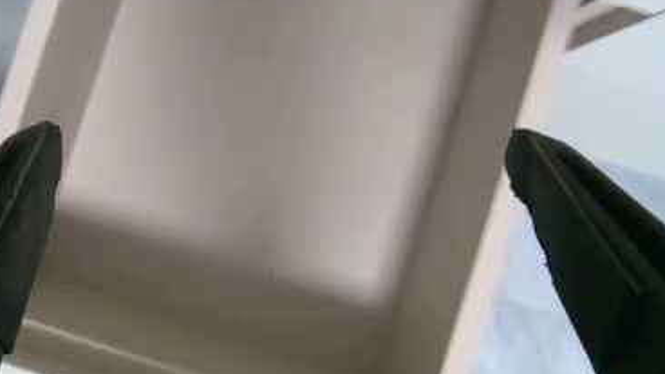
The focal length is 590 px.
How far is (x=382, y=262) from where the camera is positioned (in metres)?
0.534

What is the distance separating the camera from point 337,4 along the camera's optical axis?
0.522 metres

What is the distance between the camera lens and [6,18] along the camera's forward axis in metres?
0.795

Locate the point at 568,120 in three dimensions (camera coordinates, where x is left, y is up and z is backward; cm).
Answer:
(-26.8, 7.8, -72.2)

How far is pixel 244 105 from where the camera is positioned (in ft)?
1.689

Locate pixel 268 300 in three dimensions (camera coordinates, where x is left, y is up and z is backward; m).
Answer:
(0.058, -0.100, -0.524)

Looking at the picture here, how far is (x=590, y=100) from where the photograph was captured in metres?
0.614

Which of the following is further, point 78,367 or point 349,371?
point 349,371

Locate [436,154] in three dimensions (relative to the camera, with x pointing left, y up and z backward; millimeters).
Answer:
(-89, 29, -539)

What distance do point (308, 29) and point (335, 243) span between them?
0.190 metres

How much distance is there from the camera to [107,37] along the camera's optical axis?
481 mm

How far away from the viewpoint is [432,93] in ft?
1.777

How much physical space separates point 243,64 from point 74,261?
0.230m

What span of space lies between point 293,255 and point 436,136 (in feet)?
0.542

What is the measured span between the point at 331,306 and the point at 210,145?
0.177m

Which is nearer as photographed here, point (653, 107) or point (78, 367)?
point (78, 367)

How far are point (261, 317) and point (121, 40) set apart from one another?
272 mm

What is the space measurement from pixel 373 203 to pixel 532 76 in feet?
0.593

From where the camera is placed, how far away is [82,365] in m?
0.362

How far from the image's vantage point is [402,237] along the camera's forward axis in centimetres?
53.5

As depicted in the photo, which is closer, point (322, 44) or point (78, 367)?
point (78, 367)
